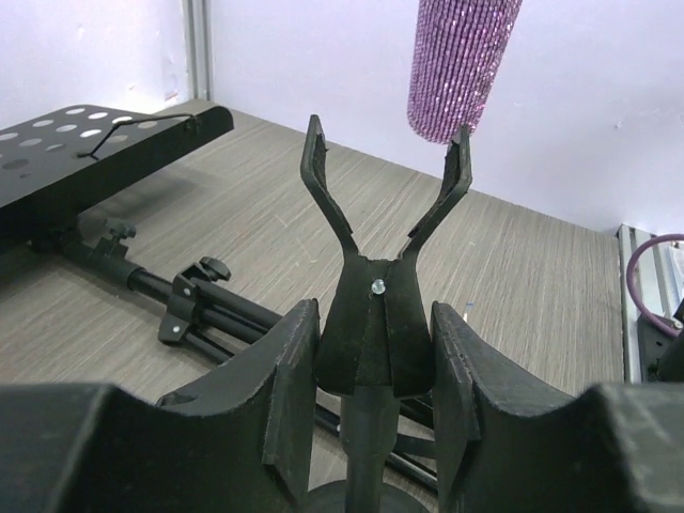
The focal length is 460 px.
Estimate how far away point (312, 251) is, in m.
0.491
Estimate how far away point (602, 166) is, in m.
0.617
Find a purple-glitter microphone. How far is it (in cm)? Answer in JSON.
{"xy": [465, 27], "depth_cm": 17.4}
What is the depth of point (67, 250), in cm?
39.6
